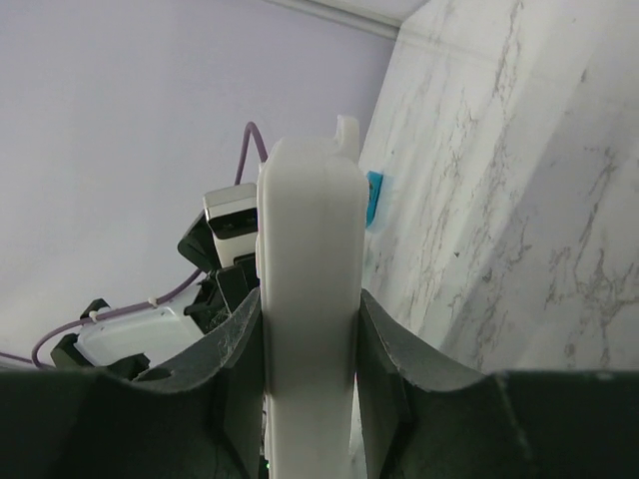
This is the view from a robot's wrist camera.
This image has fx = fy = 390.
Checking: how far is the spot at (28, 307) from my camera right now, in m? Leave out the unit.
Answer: 0.936
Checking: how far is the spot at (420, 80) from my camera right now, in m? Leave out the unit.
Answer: 0.397
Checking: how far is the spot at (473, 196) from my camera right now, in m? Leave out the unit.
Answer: 0.205
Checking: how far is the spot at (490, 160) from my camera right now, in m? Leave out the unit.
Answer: 0.196
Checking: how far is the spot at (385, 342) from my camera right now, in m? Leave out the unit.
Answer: 0.091
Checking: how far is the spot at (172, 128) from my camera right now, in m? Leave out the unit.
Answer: 0.771
